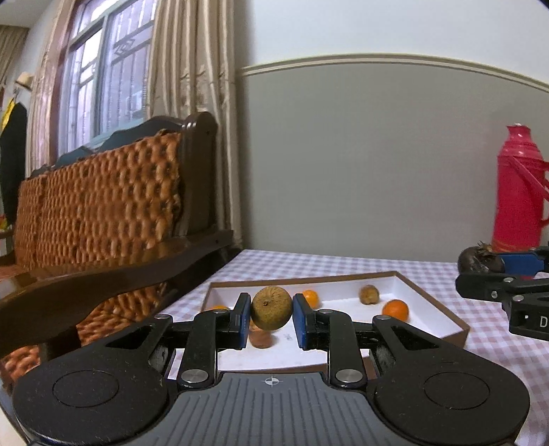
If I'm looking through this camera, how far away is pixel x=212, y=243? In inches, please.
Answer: About 24.1 in from the camera.
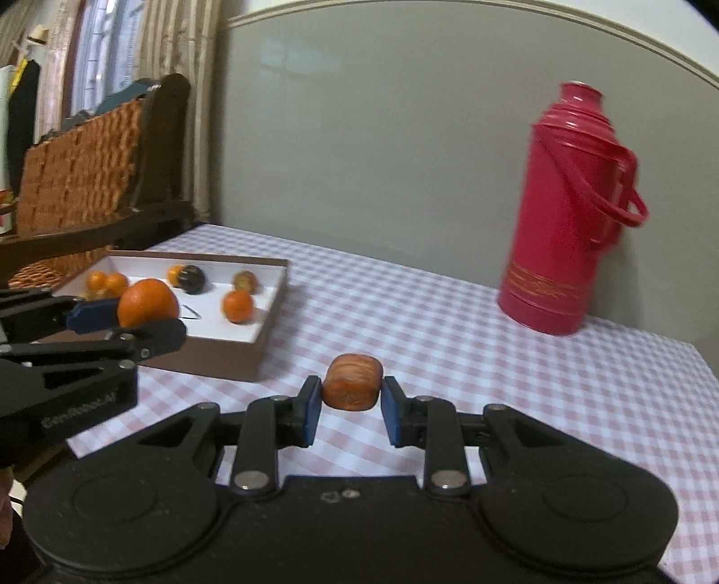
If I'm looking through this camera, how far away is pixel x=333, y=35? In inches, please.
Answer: About 19.9 in from the camera.
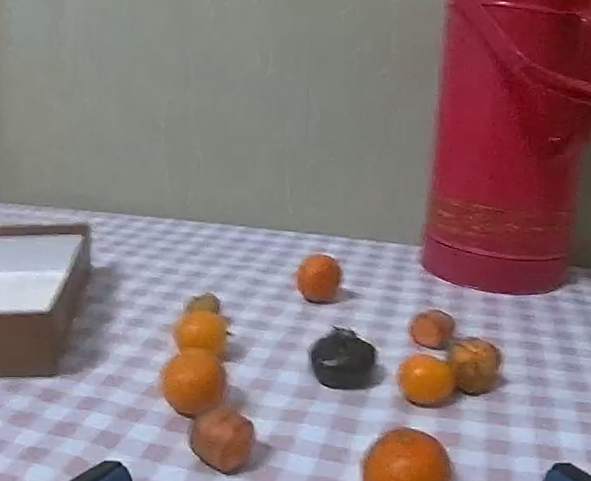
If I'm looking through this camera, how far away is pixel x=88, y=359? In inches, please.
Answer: About 16.0 in from the camera.
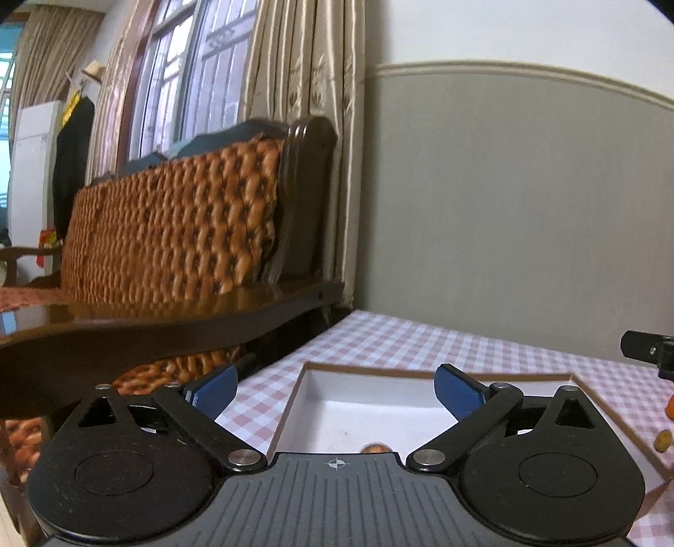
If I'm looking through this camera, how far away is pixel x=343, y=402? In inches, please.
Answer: About 12.4 in from the camera.
